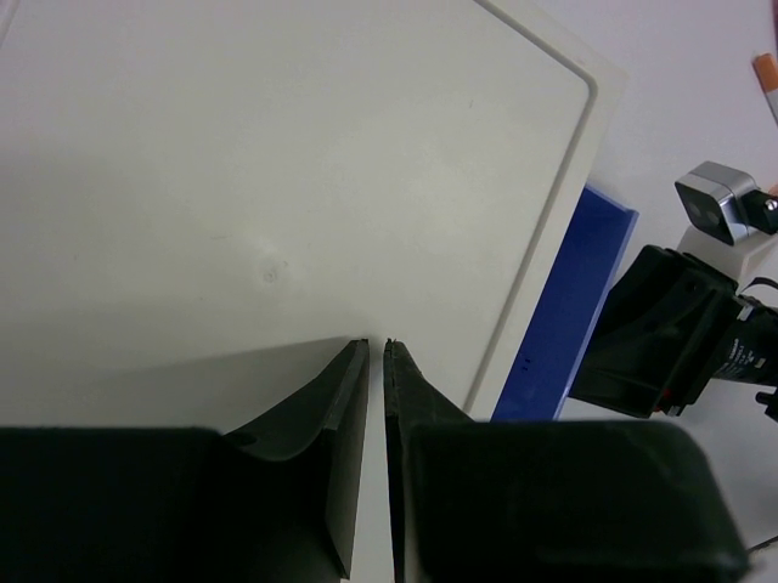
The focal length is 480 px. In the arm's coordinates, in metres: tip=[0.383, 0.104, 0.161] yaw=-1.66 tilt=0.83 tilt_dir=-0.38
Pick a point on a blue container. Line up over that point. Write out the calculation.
Blue container: pixel (547, 363)
Spot straight below the gripper: (370, 350)
Offset right in the image ≈ 0.145 m
Offset up in the image ≈ -0.041 m
Image right, in the arm's axes = (cos(yaw), sin(yaw)) = (cos(-1.66), sin(-1.66)) = (-0.089, -0.996)
Image up, in the arm's axes = (-sin(yaw), cos(yaw)) = (0.996, -0.089)
Move = offset right * image right + offset up * image up = 0.145 * (-0.089, -0.996) + (-0.041) * (0.996, -0.089) = (-0.054, -0.141) m
New position = tip + move = (0.383, 0.104) + (-0.054, -0.141) = (0.329, -0.037) m
Distance to move = sqrt((-0.054)^2 + (-0.141)^2) = 0.151 m
Lined up before moving (within 0.02 m)? 0.151 >= 0.02, so no
